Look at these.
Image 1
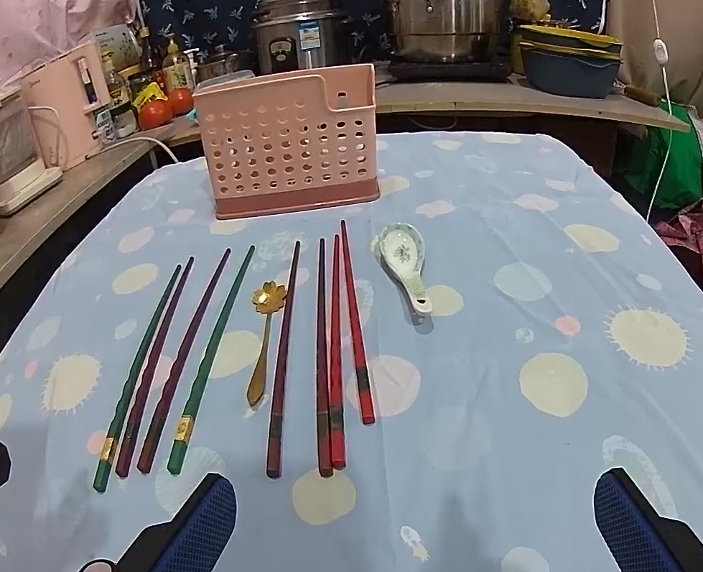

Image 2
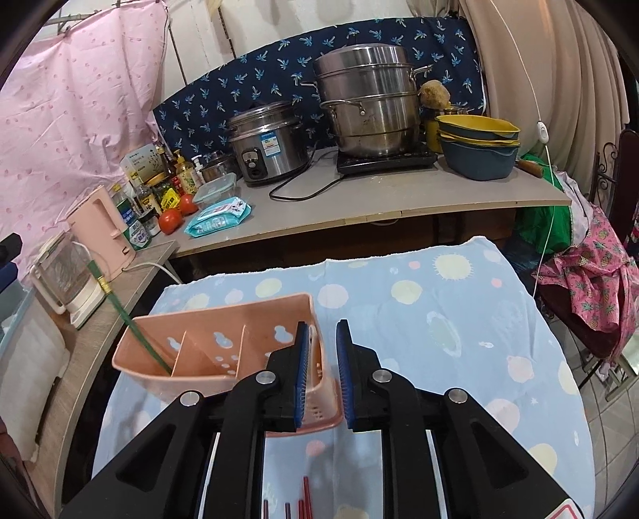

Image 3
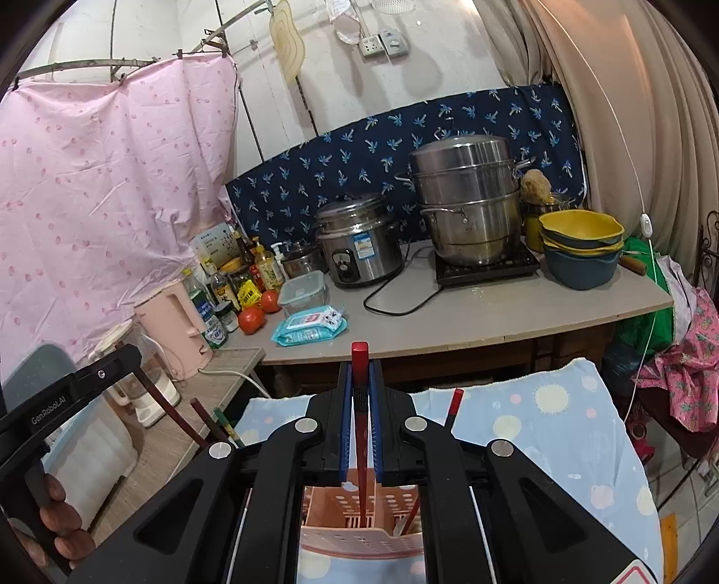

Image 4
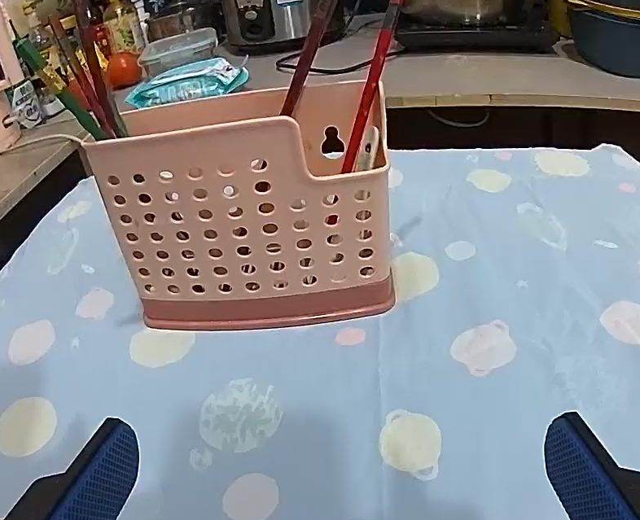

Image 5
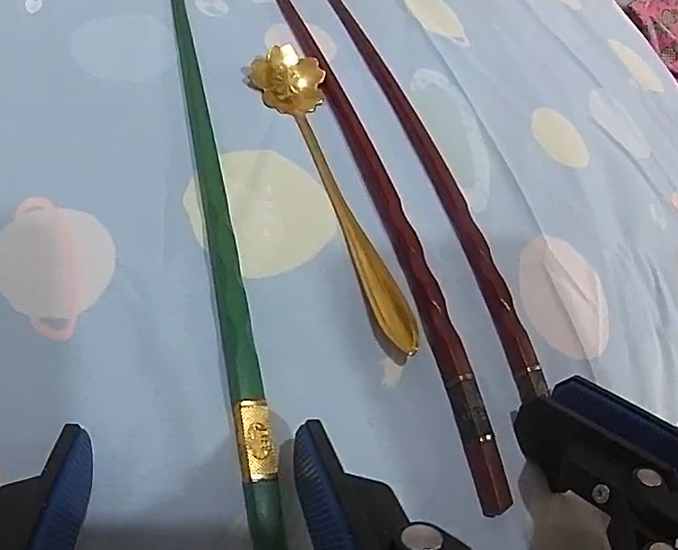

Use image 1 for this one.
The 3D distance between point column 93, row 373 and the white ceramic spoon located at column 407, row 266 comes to 0.272m.
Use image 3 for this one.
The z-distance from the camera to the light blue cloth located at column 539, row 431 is 0.312m.
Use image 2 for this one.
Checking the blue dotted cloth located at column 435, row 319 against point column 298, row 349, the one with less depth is point column 298, row 349.
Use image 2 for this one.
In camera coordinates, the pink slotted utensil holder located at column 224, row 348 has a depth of 0.218m.
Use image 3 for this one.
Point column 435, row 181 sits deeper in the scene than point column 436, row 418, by 0.205m.
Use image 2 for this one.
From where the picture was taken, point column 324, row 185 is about 0.652m away.
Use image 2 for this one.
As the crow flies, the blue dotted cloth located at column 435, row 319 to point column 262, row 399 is 0.280m.
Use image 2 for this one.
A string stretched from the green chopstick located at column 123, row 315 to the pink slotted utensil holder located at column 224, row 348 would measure 0.108m.
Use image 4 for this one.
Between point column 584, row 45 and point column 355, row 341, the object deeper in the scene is point column 584, row 45.
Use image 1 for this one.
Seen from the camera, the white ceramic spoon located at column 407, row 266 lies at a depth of 0.360m.
